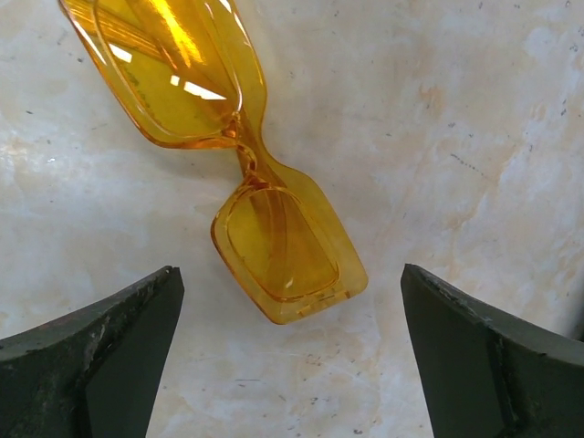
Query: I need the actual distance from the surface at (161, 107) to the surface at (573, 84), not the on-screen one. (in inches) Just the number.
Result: 7.2
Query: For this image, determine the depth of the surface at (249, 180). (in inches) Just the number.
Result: 5.9
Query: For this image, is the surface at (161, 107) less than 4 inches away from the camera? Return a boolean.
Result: false
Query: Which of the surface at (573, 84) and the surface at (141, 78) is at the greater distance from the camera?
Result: surface at (573, 84)
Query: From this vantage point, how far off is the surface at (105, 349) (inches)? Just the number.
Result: 3.6
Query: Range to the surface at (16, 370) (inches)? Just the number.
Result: 2.5
